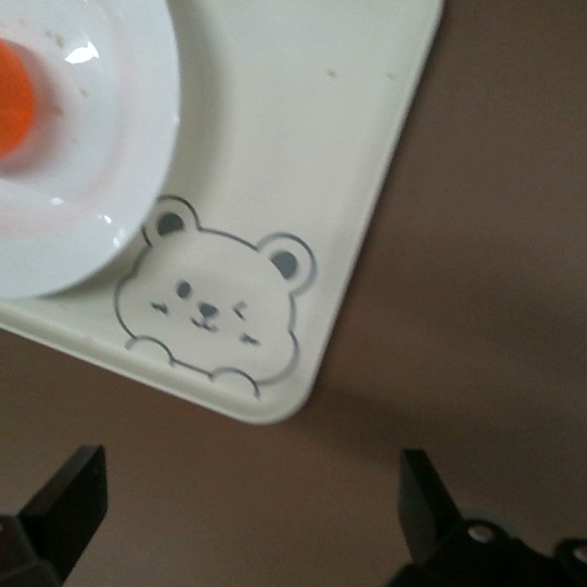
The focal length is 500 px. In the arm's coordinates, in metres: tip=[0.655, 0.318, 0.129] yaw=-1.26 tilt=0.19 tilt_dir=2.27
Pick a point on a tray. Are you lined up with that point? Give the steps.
Tray: at (213, 310)
Going straight down, the gripper lands at: (305, 343)
Error right in the image ≈ -0.054 m
Error up in the image ≈ 0.018 m
Image right, in the arm's axes = (cos(yaw), sin(yaw)) = (cos(-1.26), sin(-1.26)) = (0.306, -0.952)
Image up, in the arm's axes = (-sin(yaw), cos(yaw)) = (0.952, 0.306)
Move = error right × image right + error up × image up = -0.054 × (0.306, -0.952) + 0.018 × (0.952, 0.306) = (0.001, 0.057) m
Target = tip + move = (0.655, 0.318) + (0.001, 0.057) = (0.656, 0.375) m
Length of the move = √(0.001² + 0.057²) = 0.057 m
Lined up (within 0.02 m)? 0.057 ≥ 0.02, so no
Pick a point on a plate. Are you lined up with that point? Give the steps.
Plate: at (18, 226)
Going straight down, the gripper lands at: (305, 343)
Error right in the image ≈ -0.173 m
Error up in the image ≈ 0.067 m
Image right, in the arm's axes = (cos(yaw), sin(yaw)) = (cos(-1.26), sin(-1.26)) = (0.306, -0.952)
Image up, in the arm's axes = (-sin(yaw), cos(yaw)) = (0.952, 0.306)
Move = error right × image right + error up × image up = -0.173 × (0.306, -0.952) + 0.067 × (0.952, 0.306) = (0.011, 0.185) m
Target = tip + move = (0.655, 0.318) + (0.011, 0.185) = (0.666, 0.503) m
Length of the move = √(0.011² + 0.185²) = 0.185 m
Lined up (within 0.02 m)? 0.185 ≥ 0.02, so no
